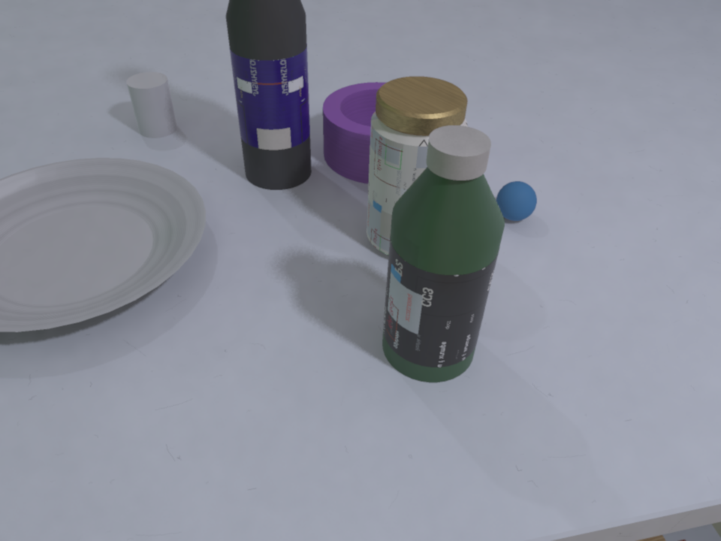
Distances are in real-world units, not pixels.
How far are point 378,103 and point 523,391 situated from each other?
203 mm

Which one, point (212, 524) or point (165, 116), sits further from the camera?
point (165, 116)

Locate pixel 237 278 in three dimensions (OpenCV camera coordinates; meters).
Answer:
(-0.089, 0.006, 0.424)

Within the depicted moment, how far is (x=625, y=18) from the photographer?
0.867 m

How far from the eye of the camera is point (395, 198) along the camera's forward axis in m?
0.404

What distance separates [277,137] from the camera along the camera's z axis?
47.6 cm

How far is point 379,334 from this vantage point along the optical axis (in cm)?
38.7

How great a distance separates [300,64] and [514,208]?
20.2 centimetres

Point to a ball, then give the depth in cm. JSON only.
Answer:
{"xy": [517, 200], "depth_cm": 46.2}

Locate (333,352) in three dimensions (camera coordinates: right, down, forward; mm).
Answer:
(-18, 52, 375)

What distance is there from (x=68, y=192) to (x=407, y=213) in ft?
1.063

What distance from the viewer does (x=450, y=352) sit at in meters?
0.341

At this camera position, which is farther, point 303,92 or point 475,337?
point 303,92

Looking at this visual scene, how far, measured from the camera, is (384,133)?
0.381 metres

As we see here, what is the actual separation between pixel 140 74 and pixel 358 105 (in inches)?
8.30

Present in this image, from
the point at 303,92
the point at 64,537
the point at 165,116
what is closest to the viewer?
the point at 64,537

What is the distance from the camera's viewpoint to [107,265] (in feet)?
1.395

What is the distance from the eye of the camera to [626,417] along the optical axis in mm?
344
